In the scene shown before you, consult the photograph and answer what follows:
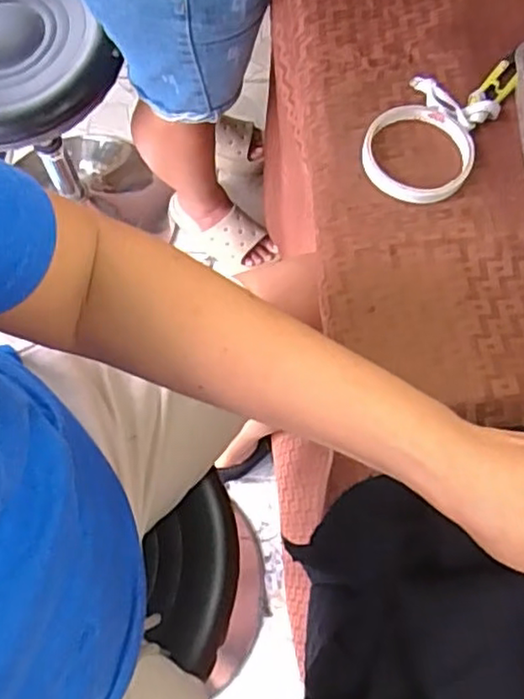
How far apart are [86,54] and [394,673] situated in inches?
30.75

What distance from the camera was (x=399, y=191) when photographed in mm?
499

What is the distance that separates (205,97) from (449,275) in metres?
0.46

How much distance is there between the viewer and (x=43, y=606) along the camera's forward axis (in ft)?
1.10

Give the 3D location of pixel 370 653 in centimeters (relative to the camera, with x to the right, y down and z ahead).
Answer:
(6.6, 18.6, 40.6)

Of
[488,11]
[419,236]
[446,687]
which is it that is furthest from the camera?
[488,11]

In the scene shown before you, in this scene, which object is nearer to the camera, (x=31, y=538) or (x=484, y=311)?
(x=31, y=538)

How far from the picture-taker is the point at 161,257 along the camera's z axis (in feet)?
1.12

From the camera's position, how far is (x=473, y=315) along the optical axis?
18.74 inches

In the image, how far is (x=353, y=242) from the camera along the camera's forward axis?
1.611ft

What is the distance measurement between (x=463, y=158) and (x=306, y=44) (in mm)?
172

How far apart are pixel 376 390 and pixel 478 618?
151mm

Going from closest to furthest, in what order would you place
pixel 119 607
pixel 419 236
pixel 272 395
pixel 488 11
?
pixel 272 395
pixel 119 607
pixel 419 236
pixel 488 11

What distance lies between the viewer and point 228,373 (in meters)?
0.33

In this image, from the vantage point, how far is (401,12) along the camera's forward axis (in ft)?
1.89

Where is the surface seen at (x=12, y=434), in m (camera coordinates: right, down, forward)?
(-0.151, 0.051, 0.389)

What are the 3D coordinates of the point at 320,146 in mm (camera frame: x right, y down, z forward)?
(47, -164, 525)

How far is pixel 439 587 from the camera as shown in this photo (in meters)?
0.38

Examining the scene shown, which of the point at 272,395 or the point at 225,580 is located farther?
the point at 225,580

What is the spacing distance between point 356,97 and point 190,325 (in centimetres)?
30.4

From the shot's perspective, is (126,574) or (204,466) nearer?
(126,574)

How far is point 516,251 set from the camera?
19.63 inches

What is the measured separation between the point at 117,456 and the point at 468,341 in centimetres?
28.8
